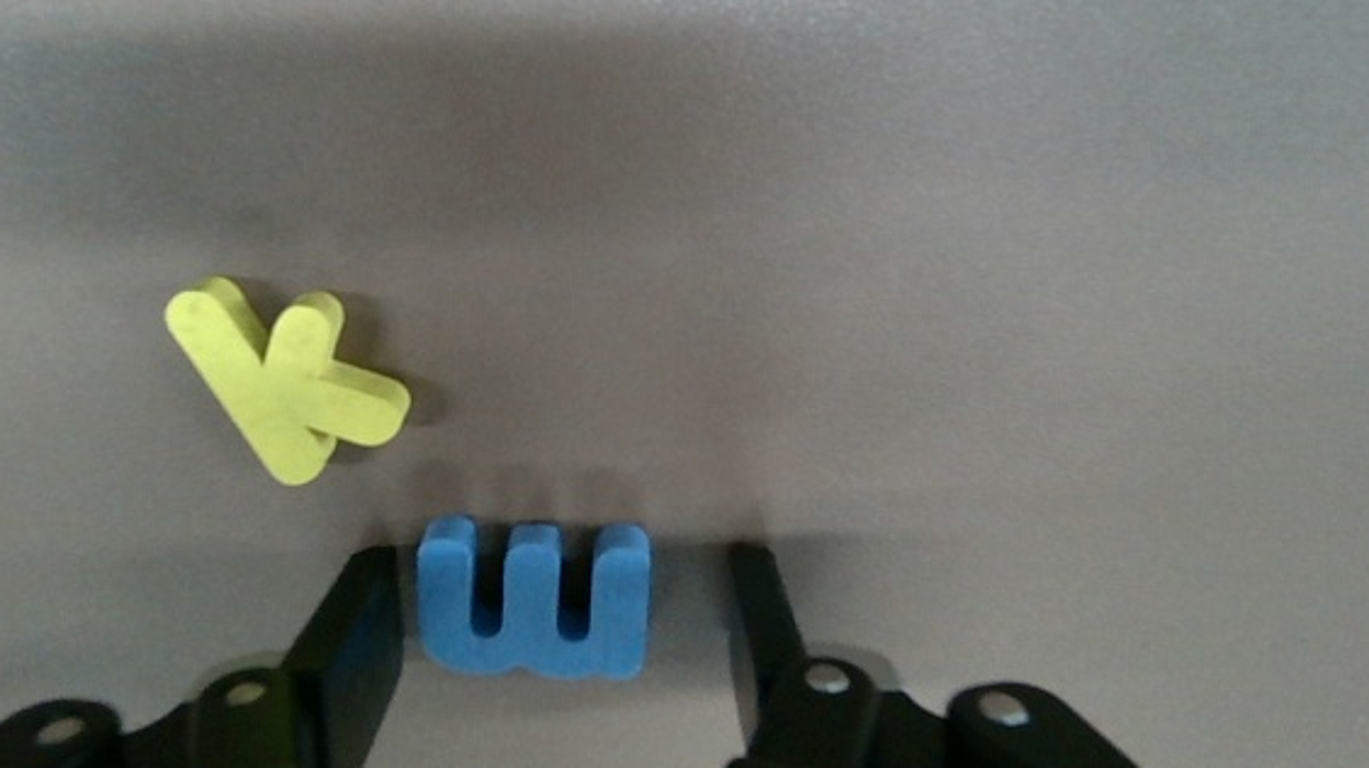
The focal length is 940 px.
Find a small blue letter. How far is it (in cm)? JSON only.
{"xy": [533, 596], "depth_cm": 14.5}
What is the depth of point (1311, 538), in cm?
15.1
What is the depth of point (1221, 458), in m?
0.147
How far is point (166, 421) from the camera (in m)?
0.145
